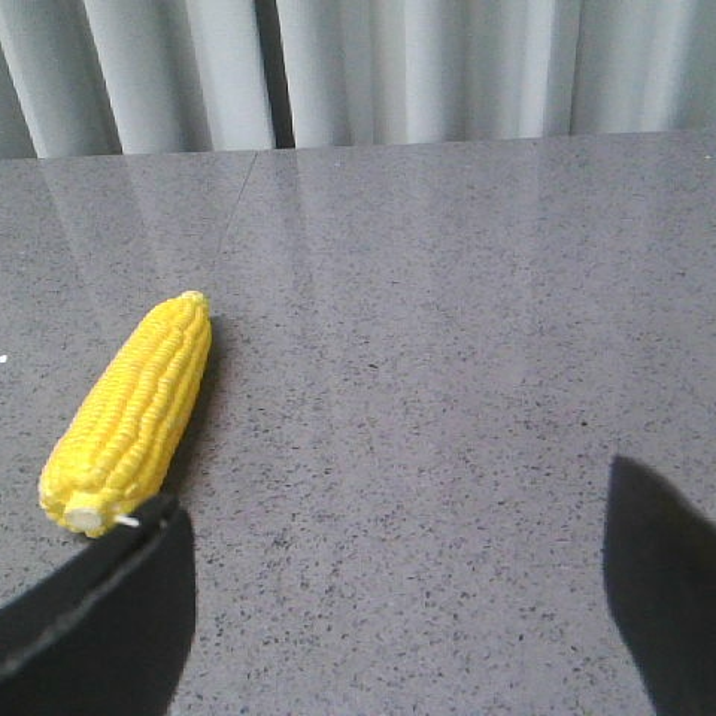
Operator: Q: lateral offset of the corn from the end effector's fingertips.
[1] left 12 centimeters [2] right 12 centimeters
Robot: 1
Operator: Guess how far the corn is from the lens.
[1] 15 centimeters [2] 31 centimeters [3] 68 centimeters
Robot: 2
